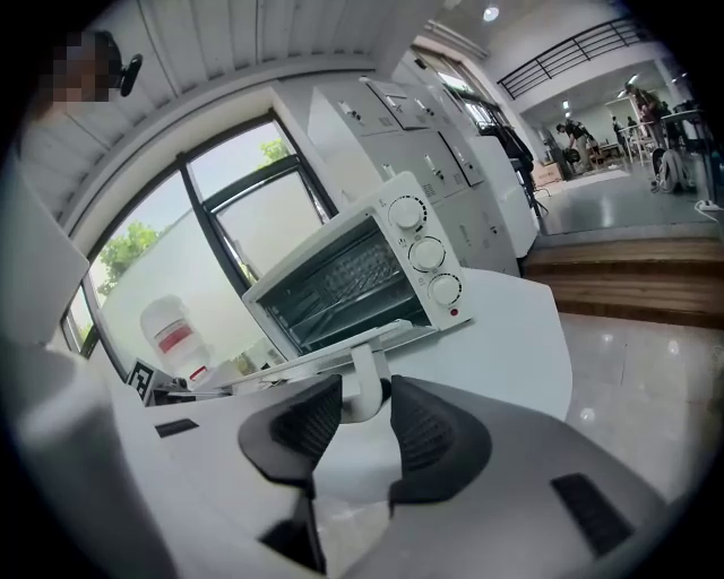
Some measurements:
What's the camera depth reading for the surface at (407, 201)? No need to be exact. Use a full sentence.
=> Seen from the camera, the surface at (407, 201) lies at a depth of 22 centimetres.
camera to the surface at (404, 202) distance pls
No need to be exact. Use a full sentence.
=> Relative to the camera, the surface at (404, 202) sits at a depth of 22 centimetres.
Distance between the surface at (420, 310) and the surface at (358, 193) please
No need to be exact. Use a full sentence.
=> The distance separating the surface at (420, 310) and the surface at (358, 193) is roughly 87 centimetres.
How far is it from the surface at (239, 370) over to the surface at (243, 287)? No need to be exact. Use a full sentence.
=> The vector from the surface at (239, 370) to the surface at (243, 287) has a length of 58 centimetres.
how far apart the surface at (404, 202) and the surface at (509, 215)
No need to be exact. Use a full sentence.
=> Measured in 3D, the distance from the surface at (404, 202) to the surface at (509, 215) is 144 centimetres.
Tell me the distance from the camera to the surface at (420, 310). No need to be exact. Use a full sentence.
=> Looking through the camera, the surface at (420, 310) is about 31 centimetres away.
